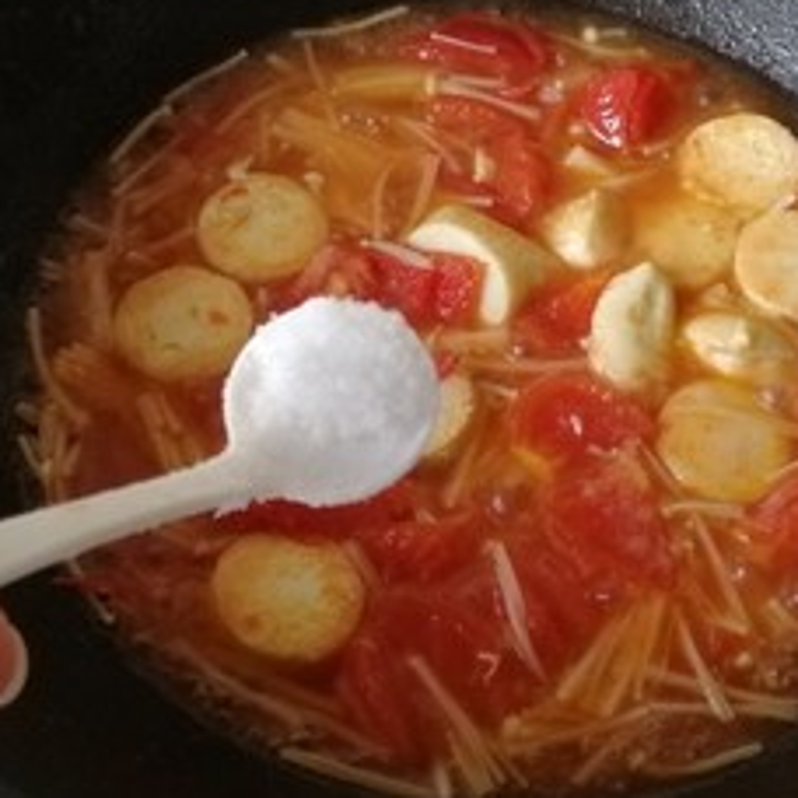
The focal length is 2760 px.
(1) What's the range from the camera to the tofu ball near <288, 596> (centimetres)? Answer in JSON.
Solution: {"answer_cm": 56.6}
(2) More than 30 cm between the camera and point <579, 505>? Answer in JSON.
Solution: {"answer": true}
(3) depth from camera for point <257, 47>
Use centimetres. Answer in JSON.
Solution: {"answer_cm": 66.1}
(4) How far apart, point to point, are the tofu ball near <288, 596> and point <505, 750> (centimetres)? Answer in JSON.
Solution: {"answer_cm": 5.4}
